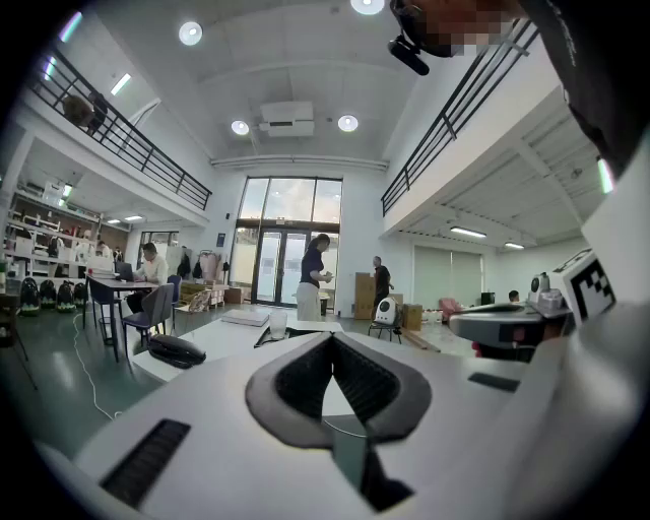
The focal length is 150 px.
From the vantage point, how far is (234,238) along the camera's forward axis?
451.9 centimetres

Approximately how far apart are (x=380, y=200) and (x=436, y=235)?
2.179 meters

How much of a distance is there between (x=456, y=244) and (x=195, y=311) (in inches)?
276.74

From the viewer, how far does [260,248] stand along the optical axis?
15.056 feet

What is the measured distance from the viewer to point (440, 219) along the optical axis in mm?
3171

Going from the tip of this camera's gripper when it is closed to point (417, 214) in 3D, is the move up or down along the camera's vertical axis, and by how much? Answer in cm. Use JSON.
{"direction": "up", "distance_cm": 98.0}

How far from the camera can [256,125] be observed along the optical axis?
347.6 cm

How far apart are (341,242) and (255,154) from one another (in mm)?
4133

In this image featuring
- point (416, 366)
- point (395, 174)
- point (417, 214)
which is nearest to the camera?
point (416, 366)

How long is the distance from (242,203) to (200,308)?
419.8cm

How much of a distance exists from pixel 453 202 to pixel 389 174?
7.924 feet

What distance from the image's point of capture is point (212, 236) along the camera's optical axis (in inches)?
165.42

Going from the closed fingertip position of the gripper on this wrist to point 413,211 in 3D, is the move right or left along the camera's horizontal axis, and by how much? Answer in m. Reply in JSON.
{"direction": "right", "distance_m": 1.729}

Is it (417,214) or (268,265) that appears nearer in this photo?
(417,214)

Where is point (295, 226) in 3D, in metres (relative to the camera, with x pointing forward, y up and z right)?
(4.694, 1.015, -0.977)

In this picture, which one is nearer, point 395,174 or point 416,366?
point 416,366

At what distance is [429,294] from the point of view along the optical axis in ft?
14.266

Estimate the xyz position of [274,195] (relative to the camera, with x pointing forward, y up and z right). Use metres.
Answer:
(4.810, 2.154, -1.734)

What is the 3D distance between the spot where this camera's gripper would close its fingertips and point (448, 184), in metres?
2.614

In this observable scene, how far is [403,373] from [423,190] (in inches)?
124.70

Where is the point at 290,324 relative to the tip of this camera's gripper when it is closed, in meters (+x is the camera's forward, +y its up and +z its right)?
(0.703, -0.314, -0.206)

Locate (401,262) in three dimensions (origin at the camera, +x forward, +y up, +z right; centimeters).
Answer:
(438.8, -9.9, 229.1)

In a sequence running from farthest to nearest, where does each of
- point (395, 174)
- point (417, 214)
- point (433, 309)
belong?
point (433, 309), point (395, 174), point (417, 214)

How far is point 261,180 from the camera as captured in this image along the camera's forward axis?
4857 mm

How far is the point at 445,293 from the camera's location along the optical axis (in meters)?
4.348

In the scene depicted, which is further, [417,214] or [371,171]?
[371,171]

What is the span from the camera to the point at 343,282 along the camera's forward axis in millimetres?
4263
